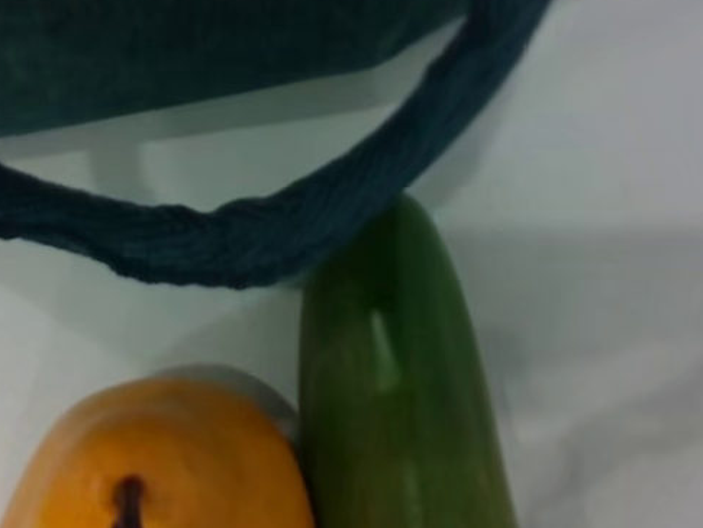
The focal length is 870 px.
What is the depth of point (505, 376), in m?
0.245
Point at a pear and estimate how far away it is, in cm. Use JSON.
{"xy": [154, 496], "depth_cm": 15.5}
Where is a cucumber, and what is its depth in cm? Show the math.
Position in the image: (408, 415)
Edges: (299, 436), (489, 396)
Apparent span = sqrt((489 - 299)**2 + (436 - 396)**2) = 194 px
Physical span ~ 4.6 cm
Distance from the camera = focal length * physical span / apparent span = 870 * 4.6 / 194 = 20.6 cm
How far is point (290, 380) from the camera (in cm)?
25.2
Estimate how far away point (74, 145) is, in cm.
26.3
